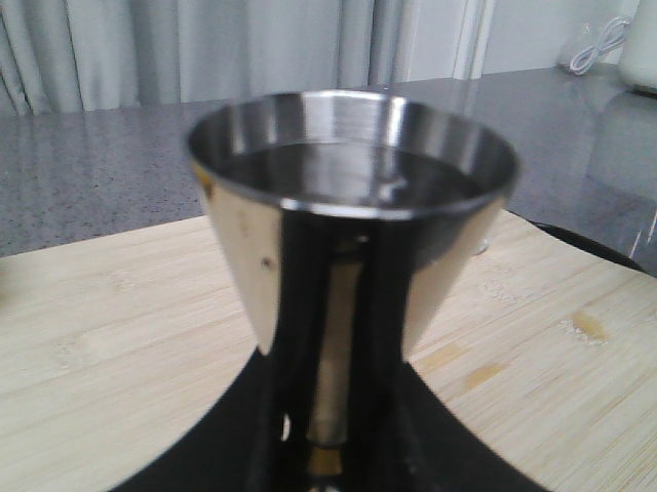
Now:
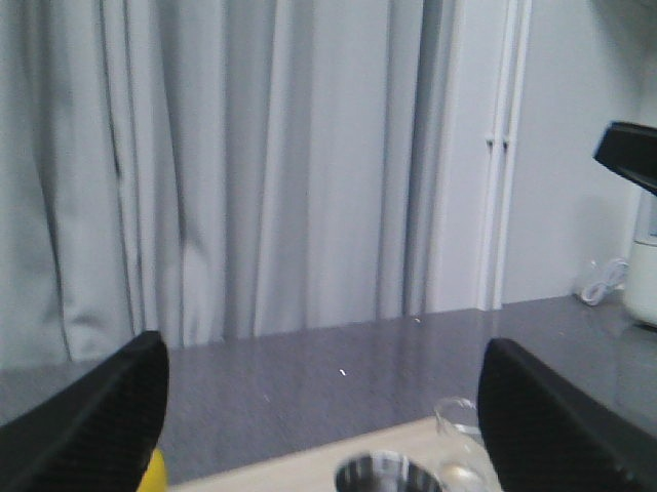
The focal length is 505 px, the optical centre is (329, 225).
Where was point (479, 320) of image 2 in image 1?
[458, 89]
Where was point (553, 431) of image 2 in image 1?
on the gripper
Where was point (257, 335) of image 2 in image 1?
[186, 104]
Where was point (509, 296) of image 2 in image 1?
[490, 66]
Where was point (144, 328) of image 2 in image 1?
[22, 86]
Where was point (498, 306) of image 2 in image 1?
[477, 76]
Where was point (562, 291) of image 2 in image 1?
[547, 62]
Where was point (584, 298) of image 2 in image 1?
[571, 67]
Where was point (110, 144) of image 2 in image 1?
out of view
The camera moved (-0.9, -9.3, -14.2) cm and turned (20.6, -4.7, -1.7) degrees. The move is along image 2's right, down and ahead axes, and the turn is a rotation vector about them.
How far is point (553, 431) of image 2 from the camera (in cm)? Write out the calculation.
In image 1: it moves with the camera, so can't triangulate
Depth ~ 8.4 cm
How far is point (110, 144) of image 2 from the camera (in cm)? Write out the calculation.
In image 1: out of view, so can't triangulate
Depth ~ 62.7 cm
